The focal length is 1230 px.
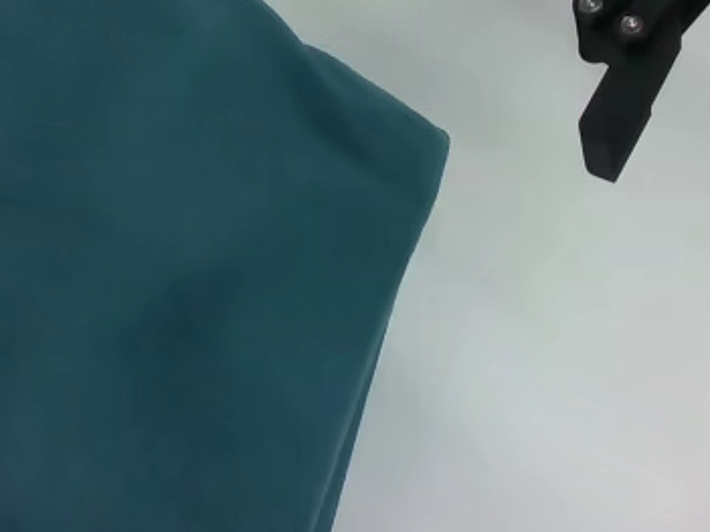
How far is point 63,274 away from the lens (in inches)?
10.42

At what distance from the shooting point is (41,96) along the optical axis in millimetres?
288

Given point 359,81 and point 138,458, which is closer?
point 138,458

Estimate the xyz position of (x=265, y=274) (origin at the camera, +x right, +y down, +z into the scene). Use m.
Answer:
(-0.021, 0.002, 0.297)

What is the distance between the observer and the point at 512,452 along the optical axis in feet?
1.179

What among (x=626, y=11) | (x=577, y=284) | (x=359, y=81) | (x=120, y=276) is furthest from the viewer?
(x=577, y=284)

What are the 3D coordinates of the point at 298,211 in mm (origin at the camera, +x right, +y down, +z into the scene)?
(-14, -14, 314)

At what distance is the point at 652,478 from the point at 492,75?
0.163m

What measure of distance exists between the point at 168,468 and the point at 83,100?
9.5cm

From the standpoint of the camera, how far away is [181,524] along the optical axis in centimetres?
24.8

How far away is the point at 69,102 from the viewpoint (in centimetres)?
29.1

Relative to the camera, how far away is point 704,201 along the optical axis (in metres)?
0.480

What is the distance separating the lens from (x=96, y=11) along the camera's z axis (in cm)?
30.8

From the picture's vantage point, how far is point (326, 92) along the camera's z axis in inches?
13.40

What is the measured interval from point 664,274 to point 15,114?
9.79 inches

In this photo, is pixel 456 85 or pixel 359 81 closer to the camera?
pixel 359 81

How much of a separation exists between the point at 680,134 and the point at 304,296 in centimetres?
25.3

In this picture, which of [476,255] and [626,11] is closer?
[626,11]

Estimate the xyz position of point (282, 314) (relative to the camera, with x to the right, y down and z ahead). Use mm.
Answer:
(-17, 12, 293)

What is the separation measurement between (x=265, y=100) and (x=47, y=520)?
0.135 meters

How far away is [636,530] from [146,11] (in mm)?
202

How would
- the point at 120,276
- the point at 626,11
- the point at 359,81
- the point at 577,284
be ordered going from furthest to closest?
1. the point at 577,284
2. the point at 359,81
3. the point at 120,276
4. the point at 626,11

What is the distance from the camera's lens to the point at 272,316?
291 millimetres
